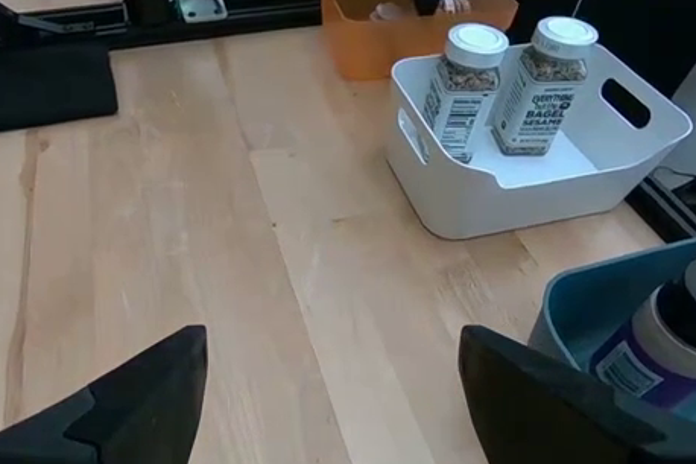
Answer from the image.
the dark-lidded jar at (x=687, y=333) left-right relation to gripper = Right
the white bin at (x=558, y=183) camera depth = 0.355 meters
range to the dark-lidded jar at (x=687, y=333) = 0.230 meters
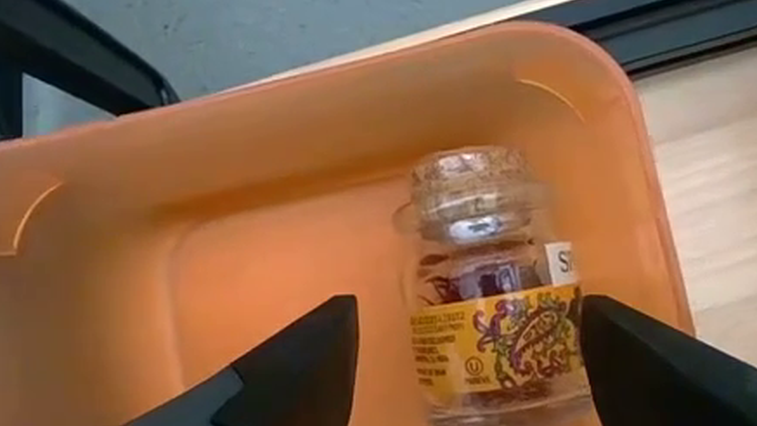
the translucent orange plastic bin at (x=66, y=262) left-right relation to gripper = Left
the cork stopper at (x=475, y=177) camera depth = 0.119 meters
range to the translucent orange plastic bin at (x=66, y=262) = 0.135 meters
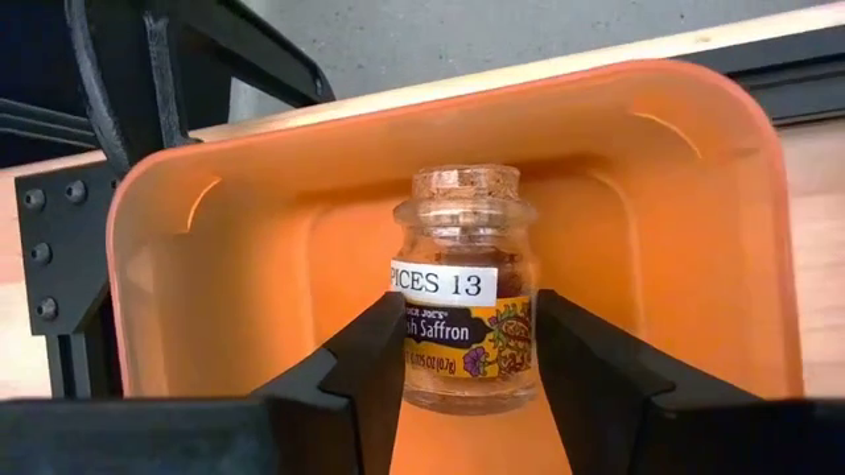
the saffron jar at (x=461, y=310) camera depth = 0.092 meters
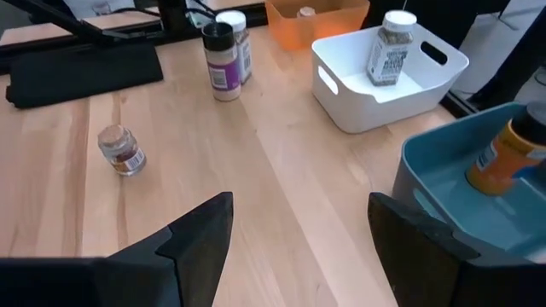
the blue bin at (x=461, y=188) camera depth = 0.345 meters
